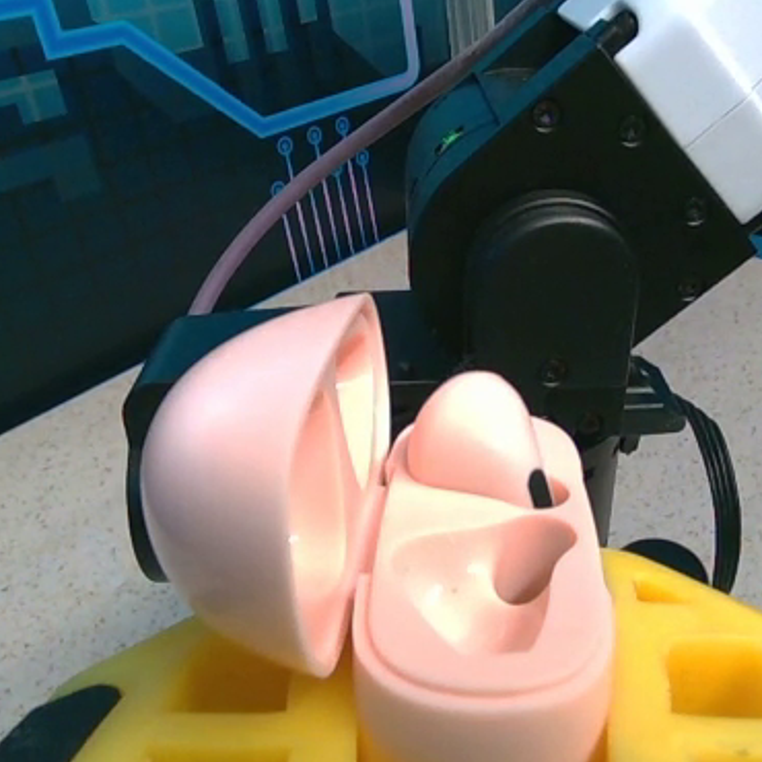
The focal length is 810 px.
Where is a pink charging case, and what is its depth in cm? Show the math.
Position in the image: (299, 534)
Edge pixels: (219, 348), (595, 755)
Size in the image = √((595 - 219)² + (755 - 348)²) = 554 px
Actual size ≈ 4.3 cm
Distance from the camera = focal length · actual size / size in the image = 810 · 4.3 / 554 = 6.3 cm
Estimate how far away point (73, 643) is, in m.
0.411
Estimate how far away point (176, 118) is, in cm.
67.9
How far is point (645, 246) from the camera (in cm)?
16.6
